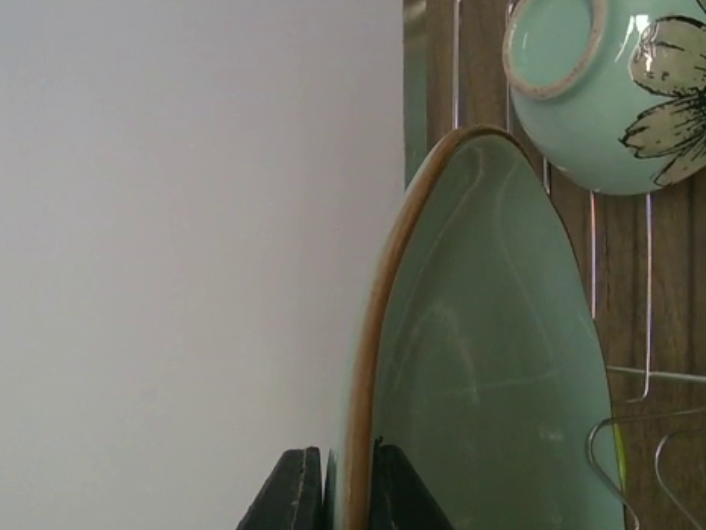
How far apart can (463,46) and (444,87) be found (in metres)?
0.032

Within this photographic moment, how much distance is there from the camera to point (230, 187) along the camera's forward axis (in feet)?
1.299

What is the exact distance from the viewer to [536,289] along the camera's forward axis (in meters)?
0.178

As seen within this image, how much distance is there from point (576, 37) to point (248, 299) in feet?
0.829

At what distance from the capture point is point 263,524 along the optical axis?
66mm

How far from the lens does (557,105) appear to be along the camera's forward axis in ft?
0.823

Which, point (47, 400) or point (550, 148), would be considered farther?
point (47, 400)

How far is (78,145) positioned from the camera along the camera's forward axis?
349mm

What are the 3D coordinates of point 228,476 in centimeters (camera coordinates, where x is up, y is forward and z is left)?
(-13.7, 38.4, 8.1)

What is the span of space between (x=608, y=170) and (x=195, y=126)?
252 millimetres

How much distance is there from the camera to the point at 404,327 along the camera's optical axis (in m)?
0.132

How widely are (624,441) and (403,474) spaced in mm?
271

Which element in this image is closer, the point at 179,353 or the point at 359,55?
the point at 179,353

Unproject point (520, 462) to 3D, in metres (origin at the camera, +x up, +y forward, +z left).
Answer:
(-0.056, 0.170, -0.047)

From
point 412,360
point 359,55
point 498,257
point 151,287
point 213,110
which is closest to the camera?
point 412,360

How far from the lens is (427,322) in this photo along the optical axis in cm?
13.9

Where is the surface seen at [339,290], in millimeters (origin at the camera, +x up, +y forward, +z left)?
(-19, 434, 10)

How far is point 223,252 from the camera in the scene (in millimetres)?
391

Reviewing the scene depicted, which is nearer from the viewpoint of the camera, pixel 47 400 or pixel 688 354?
pixel 688 354

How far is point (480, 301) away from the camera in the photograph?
157 mm

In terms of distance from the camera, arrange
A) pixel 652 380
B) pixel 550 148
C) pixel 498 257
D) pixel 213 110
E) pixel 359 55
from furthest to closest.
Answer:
pixel 359 55, pixel 213 110, pixel 652 380, pixel 550 148, pixel 498 257

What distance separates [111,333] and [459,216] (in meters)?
0.273
